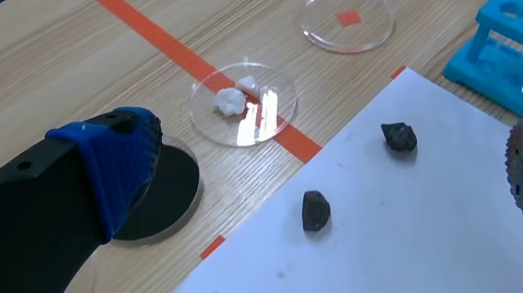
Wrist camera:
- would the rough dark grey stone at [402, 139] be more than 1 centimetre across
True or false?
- true
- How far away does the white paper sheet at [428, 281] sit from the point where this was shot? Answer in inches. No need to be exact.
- It's roughly 11 inches from the lens.
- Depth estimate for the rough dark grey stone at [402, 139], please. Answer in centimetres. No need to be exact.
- Around 32 centimetres.
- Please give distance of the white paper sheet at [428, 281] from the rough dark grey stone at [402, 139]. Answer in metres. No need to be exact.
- approx 0.10 metres
